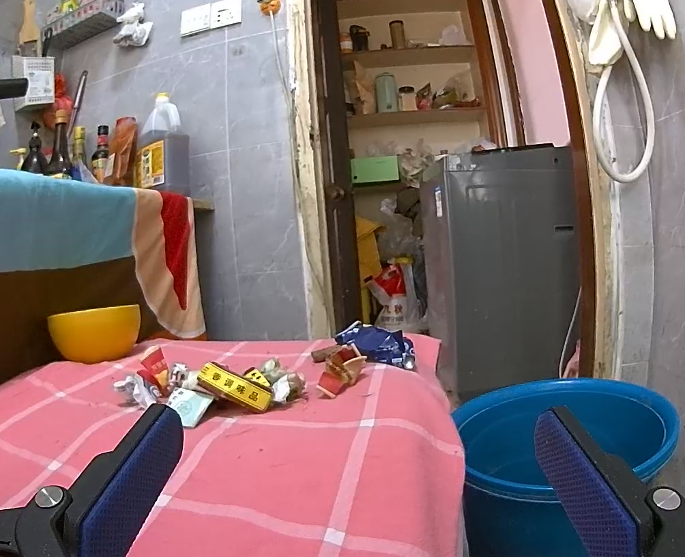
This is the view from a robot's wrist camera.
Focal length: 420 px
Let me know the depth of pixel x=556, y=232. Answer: 122.0 centimetres.
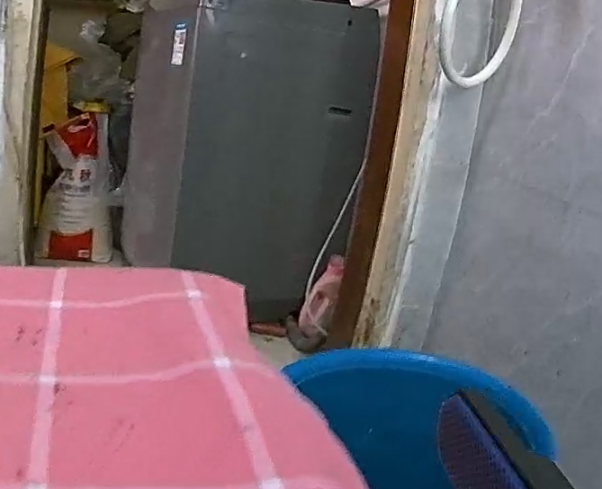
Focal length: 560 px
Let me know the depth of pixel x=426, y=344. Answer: 116.1 centimetres.
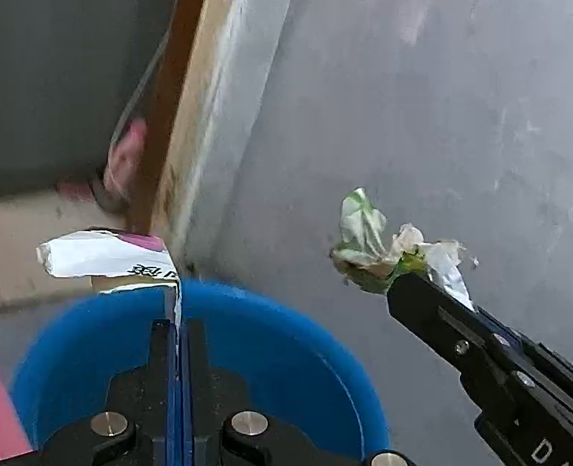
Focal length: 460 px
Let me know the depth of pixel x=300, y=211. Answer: 84.8 centimetres.
